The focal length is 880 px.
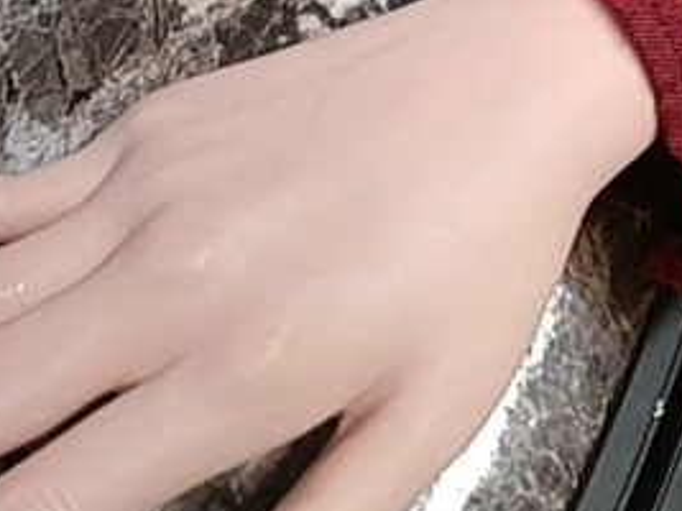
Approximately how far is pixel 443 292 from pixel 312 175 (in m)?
0.03

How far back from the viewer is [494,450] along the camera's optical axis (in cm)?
17.0

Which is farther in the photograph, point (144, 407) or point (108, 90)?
point (108, 90)

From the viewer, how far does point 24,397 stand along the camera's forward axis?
127 millimetres

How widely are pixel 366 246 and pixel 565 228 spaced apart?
4.3 centimetres

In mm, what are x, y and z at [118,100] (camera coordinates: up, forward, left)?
(33, 177, 46)

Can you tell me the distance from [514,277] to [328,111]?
0.142ft

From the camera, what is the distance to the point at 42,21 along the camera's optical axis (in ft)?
0.59

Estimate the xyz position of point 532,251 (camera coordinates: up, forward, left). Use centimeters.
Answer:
(0.1, 15.4, -3.4)

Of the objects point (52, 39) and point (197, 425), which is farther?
point (52, 39)

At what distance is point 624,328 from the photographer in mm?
188

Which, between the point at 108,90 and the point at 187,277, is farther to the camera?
the point at 108,90

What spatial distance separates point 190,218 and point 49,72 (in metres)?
0.06

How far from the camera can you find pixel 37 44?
0.583 feet

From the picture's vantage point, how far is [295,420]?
137 millimetres

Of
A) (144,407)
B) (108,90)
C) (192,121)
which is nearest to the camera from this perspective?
(144,407)

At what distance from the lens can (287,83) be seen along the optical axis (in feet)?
0.51

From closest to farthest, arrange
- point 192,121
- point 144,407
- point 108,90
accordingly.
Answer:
point 144,407
point 192,121
point 108,90

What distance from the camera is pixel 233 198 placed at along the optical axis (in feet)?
0.46

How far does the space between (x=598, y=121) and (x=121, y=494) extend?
10.8 cm

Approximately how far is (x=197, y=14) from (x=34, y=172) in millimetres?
59

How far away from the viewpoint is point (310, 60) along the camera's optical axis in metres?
0.16

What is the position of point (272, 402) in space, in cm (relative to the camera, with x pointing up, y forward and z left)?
(-2.3, 13.4, 1.1)
